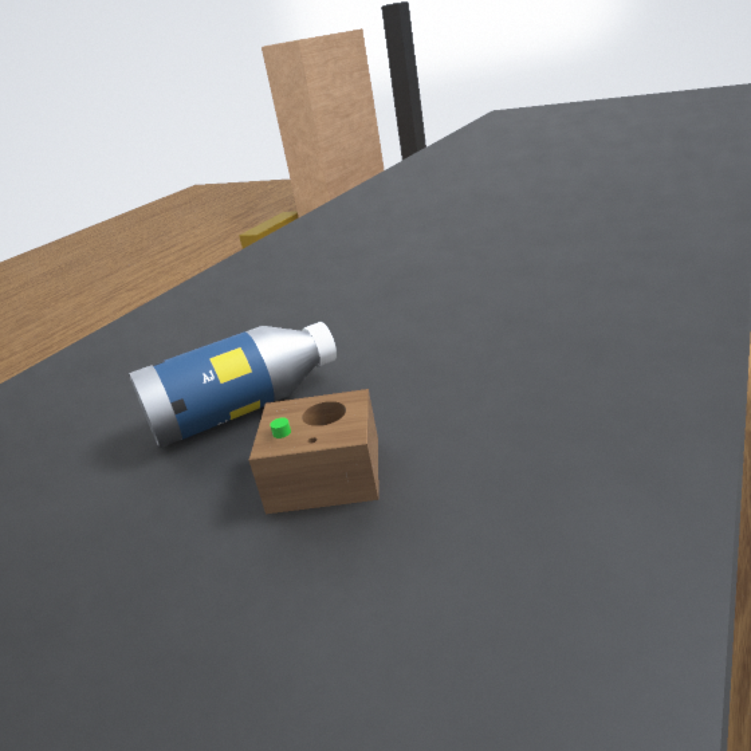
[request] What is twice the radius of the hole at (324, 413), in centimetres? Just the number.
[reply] 2.5
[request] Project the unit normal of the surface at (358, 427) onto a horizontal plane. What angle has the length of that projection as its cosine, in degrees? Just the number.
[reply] 90
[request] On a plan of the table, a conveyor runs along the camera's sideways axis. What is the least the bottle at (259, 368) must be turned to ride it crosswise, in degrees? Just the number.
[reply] 65
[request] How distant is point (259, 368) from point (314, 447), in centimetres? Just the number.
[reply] 11.0
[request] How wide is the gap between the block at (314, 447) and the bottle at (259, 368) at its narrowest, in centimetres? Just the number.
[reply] 4.4
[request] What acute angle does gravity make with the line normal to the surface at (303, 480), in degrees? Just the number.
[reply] 90
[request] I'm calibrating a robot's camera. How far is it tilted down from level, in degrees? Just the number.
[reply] 28
